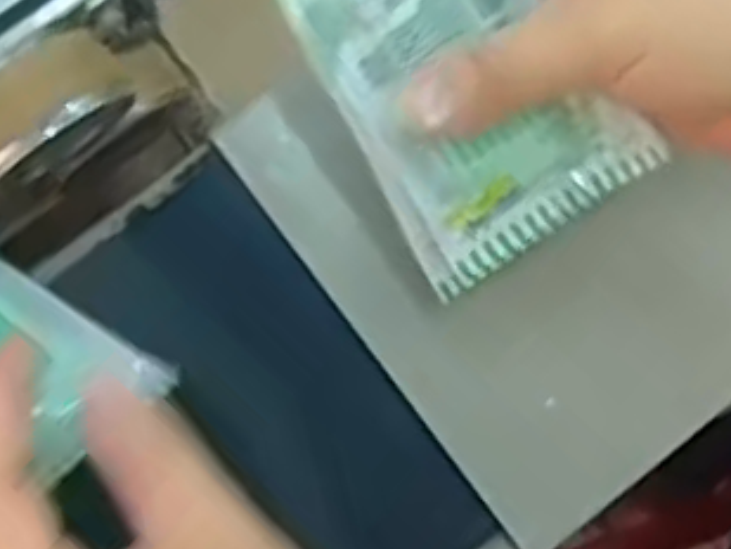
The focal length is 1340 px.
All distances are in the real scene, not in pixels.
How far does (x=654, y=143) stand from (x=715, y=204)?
6.7 centimetres

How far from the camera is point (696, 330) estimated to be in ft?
1.351

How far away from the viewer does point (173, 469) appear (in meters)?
0.307

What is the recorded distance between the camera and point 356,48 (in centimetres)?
33.9

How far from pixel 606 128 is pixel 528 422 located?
0.090 m

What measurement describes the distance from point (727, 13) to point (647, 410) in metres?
0.138

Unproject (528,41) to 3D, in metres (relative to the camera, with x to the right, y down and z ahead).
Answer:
(0.040, -0.057, 0.324)

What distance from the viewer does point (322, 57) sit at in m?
0.340

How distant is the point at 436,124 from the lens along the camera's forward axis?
33.2cm

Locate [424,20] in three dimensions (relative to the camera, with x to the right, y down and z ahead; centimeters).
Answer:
(1.5, -6.5, 33.8)

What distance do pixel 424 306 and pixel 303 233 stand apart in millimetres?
41

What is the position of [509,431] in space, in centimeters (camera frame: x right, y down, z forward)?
(4.2, 4.5, 39.0)

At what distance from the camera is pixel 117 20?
1.050 ft

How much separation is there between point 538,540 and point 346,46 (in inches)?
6.11

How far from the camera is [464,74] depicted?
32.9 centimetres

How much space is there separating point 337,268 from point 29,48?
0.115 m

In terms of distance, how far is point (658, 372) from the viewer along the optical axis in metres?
0.407

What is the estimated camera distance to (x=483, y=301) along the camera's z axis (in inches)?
15.37
